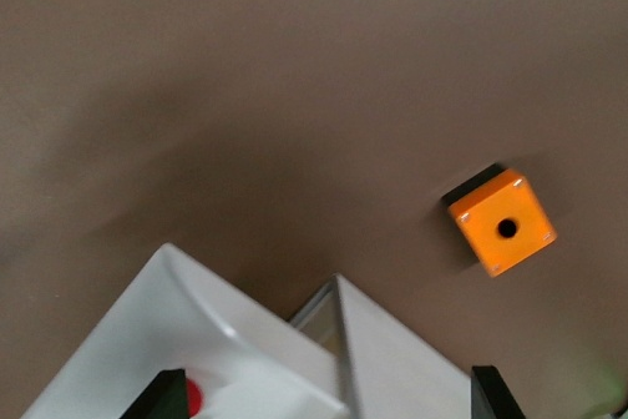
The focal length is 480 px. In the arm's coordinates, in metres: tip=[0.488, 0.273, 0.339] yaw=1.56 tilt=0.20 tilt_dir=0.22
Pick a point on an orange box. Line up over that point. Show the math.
Orange box: pixel (496, 210)
Going straight down, the gripper lands at: (331, 156)
Offset right in the image ~ 0.155 m
Offset up in the image ~ -0.043 m
Image right, in the arm's axes = (cos(yaw), sin(yaw)) = (cos(1.56), sin(1.56)) = (0.011, 1.000)
Image up, in the arm's axes = (-sin(yaw), cos(yaw)) = (-1.000, 0.011)
Move = offset right * image right + offset up * image up = 0.155 * (0.011, 1.000) + (-0.043) * (-1.000, 0.011) = (0.045, 0.155) m
Goal = tip + move = (0.488, 0.273) + (0.045, 0.155) = (0.533, 0.428) m
Distance to move = sqrt(0.045**2 + 0.155**2) = 0.161 m
Lined up before moving (within 0.02 m)? 0.161 >= 0.02, so no
